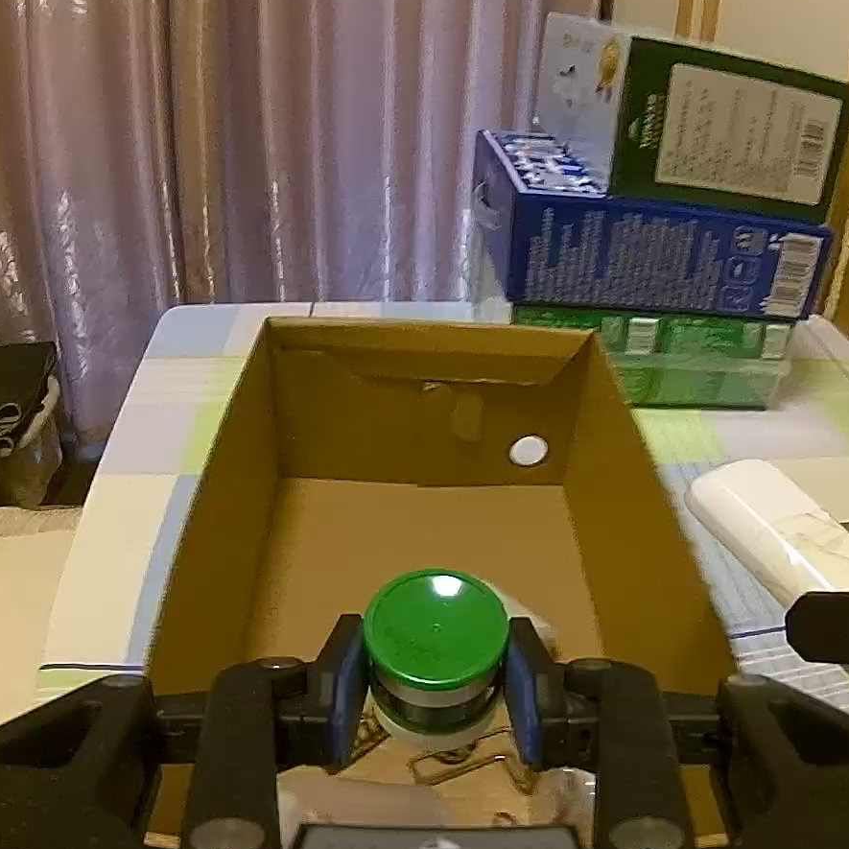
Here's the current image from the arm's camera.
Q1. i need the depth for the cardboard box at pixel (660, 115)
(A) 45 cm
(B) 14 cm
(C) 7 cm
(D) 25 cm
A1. (A) 45 cm

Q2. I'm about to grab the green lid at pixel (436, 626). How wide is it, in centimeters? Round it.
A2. 3 cm.

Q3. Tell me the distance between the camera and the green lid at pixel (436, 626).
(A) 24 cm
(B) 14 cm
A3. (B) 14 cm

